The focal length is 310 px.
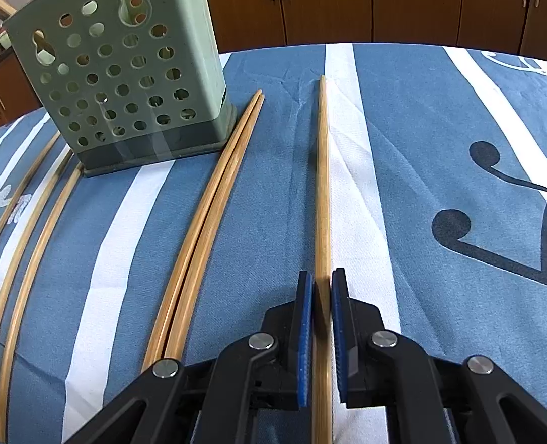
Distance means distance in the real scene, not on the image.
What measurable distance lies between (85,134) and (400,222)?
0.698 feet

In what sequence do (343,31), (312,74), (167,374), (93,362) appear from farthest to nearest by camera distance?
(343,31) → (312,74) → (93,362) → (167,374)

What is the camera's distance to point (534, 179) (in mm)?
140

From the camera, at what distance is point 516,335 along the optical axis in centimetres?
9.5

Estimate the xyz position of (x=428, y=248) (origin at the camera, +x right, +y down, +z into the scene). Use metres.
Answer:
(0.071, 0.013, 0.130)

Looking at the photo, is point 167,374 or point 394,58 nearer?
point 167,374

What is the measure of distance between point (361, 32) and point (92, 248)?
1333 millimetres

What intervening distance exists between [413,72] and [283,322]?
24.4cm

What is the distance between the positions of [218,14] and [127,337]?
1.325 meters

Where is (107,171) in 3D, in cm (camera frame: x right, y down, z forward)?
(-12.8, -3.6, 21.2)

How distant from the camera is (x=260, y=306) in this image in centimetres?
13.0

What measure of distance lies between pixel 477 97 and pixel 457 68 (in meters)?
0.054

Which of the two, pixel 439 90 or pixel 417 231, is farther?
pixel 439 90

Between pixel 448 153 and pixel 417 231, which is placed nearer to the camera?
pixel 417 231

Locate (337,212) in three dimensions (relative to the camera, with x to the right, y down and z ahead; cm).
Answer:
(3.2, -0.5, 15.3)

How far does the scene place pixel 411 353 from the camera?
70 mm

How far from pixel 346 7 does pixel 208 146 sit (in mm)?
1206

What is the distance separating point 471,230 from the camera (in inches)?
5.13

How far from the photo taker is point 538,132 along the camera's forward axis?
163 mm

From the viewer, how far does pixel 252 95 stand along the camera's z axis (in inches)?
9.14

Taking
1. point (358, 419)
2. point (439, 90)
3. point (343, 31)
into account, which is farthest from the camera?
point (343, 31)

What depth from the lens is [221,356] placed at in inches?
3.01

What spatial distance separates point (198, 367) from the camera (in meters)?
0.078
